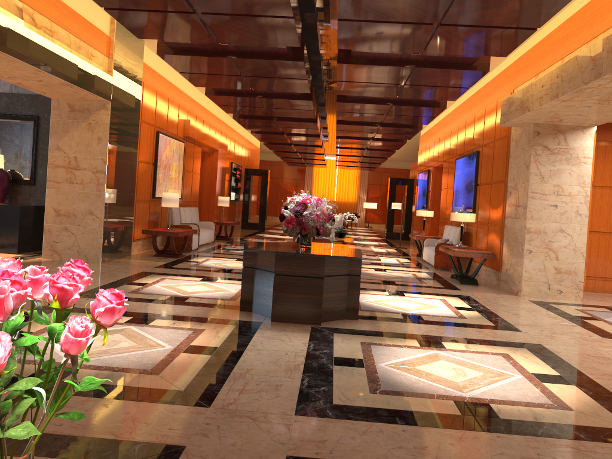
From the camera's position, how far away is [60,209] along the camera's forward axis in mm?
9034

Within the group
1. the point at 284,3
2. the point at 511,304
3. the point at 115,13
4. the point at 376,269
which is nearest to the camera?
the point at 284,3

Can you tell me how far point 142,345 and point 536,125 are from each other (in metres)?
6.77

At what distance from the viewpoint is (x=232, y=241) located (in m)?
15.4

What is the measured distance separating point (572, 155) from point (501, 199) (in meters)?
1.55

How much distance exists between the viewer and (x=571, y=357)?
4.84m

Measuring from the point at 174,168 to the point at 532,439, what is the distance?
10.9 metres

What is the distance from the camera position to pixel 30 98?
33.2 ft

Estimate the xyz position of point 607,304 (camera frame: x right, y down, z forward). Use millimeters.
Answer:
(4632, 1478, 8135)

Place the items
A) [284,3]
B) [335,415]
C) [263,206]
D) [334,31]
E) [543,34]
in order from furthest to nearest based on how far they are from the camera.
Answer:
[263,206] > [334,31] > [543,34] > [284,3] > [335,415]

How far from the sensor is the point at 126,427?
111 inches

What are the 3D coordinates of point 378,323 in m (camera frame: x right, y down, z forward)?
(0.79, 1.25, 5.76)

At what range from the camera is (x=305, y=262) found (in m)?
5.45

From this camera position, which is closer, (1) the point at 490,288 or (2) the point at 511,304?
(2) the point at 511,304

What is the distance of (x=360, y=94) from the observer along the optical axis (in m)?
9.64

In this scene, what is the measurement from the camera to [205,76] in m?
8.98

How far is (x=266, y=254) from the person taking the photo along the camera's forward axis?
574 centimetres

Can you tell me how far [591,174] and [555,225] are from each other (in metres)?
0.98

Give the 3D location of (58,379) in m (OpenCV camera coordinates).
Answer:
(-0.38, 0.27, 0.82)

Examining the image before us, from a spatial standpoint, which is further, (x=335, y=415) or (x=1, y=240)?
(x=1, y=240)

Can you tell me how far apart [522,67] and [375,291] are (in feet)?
15.0

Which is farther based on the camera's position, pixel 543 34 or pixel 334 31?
pixel 334 31

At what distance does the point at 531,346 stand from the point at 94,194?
7114 millimetres
